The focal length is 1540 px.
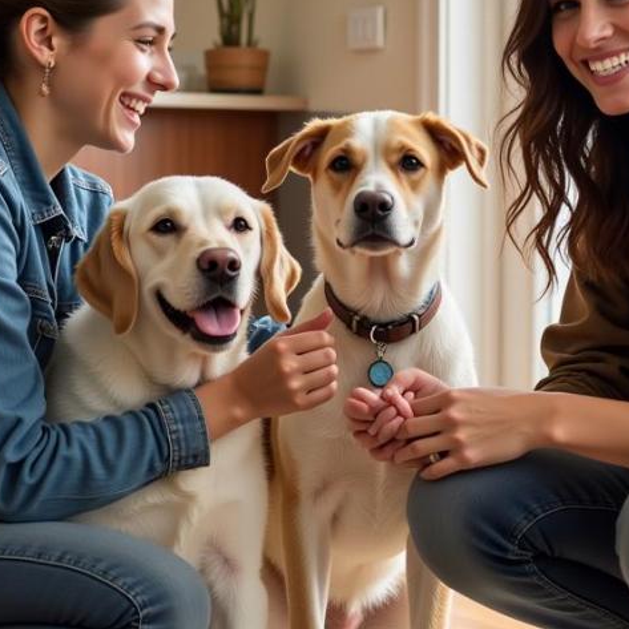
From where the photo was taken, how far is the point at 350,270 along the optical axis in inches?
87.1

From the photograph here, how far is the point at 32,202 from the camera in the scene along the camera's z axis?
1956 millimetres

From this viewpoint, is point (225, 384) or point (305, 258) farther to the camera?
point (305, 258)

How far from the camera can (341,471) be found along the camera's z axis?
2.18 metres

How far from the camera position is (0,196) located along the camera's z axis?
1832mm

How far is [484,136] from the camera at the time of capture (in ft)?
12.8

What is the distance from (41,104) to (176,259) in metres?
0.32

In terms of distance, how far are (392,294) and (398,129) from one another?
0.24 meters

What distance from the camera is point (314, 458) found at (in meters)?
2.18

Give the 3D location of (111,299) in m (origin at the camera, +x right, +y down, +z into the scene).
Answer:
(-0.25, -0.02, 1.89)

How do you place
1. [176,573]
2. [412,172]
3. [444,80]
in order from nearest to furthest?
1. [176,573]
2. [412,172]
3. [444,80]

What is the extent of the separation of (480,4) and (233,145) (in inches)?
33.1

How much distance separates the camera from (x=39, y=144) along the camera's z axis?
2.02 meters

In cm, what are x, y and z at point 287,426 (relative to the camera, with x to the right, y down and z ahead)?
(-4, 16, 220)

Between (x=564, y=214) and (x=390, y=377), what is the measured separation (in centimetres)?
154

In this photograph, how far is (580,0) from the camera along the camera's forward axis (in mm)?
1820

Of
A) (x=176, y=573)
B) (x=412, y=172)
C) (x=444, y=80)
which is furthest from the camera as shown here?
(x=444, y=80)

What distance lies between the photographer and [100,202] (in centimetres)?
226

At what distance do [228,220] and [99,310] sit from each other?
7.7 inches

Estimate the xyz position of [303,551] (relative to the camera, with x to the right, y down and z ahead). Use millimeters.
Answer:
(-15, 337, 2202)

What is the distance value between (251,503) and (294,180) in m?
2.41

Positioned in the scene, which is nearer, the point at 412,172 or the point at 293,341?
the point at 293,341
